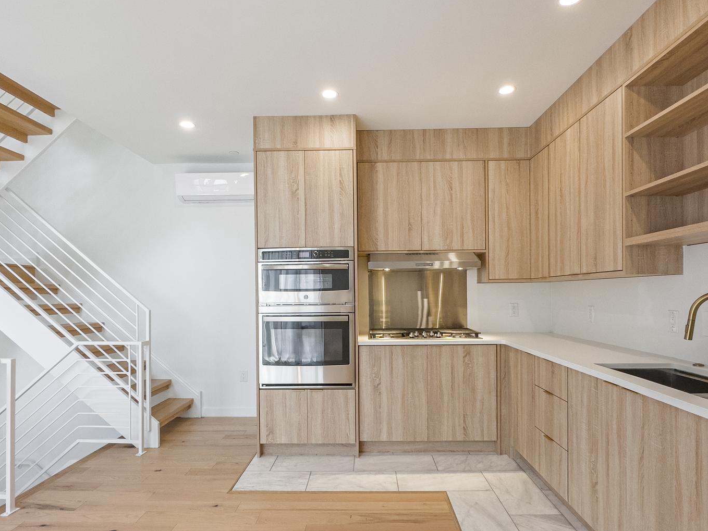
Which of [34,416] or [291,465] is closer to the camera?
[291,465]

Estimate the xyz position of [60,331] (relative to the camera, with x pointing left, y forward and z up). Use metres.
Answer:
(2.43, 4.00, -0.55)

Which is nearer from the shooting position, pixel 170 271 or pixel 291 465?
pixel 291 465

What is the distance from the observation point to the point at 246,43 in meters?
2.56

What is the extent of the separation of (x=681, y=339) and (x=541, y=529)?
1204mm

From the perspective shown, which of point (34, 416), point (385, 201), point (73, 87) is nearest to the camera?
point (73, 87)

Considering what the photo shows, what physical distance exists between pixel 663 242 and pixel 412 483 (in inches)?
78.4

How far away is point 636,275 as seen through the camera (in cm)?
255

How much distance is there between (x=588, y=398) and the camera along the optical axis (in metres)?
2.30

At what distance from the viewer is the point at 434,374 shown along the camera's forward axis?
3527 mm

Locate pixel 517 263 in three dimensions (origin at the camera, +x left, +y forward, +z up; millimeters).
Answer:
(-1282, 3861, 3)

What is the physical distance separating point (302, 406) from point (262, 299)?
83cm

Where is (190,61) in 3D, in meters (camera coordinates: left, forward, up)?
(0.89, 2.73, 1.10)

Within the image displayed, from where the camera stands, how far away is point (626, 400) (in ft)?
6.44

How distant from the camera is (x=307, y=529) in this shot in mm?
2447

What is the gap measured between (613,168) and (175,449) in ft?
11.5

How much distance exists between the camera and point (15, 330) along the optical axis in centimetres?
382

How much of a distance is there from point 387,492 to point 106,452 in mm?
2264

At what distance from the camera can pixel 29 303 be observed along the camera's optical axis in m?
3.90

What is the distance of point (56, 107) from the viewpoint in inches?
144

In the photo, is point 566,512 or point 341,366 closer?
point 566,512

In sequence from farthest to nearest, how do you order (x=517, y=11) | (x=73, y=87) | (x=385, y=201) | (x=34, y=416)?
(x=34, y=416)
(x=385, y=201)
(x=73, y=87)
(x=517, y=11)

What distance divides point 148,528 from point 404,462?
1719 millimetres
